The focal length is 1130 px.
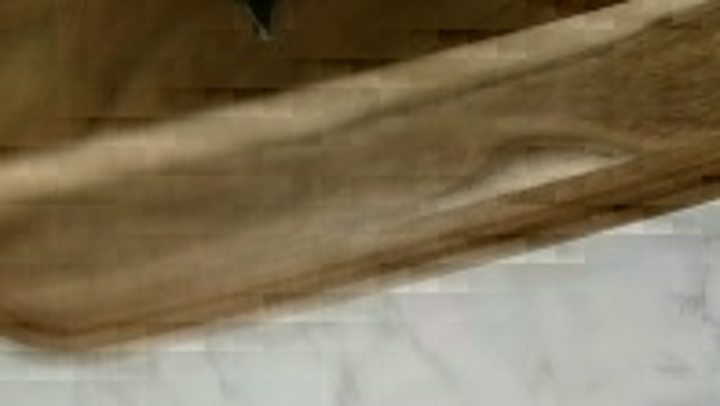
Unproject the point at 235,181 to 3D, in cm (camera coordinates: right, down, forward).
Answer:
(-5.2, -0.9, 46.8)

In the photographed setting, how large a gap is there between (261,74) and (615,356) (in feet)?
0.637

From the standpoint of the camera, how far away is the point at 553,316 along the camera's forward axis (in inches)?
19.19

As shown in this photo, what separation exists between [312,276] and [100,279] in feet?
0.289

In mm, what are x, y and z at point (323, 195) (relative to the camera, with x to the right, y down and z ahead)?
(-15, -3, 470)

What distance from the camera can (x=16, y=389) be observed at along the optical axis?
0.474m

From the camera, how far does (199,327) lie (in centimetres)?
46.6

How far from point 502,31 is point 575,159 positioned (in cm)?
6.2

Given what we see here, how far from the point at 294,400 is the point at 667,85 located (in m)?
0.207

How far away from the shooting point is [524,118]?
0.478 meters

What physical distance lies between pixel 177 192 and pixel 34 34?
0.087 meters

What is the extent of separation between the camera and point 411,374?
0.483 metres

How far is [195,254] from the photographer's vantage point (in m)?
0.466

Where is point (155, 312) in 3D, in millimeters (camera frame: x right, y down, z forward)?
(-85, 46, 464)

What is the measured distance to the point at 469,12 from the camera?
1.564 feet

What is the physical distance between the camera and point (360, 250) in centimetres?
47.2

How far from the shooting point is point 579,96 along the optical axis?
481 millimetres

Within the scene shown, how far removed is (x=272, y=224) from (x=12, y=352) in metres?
0.124
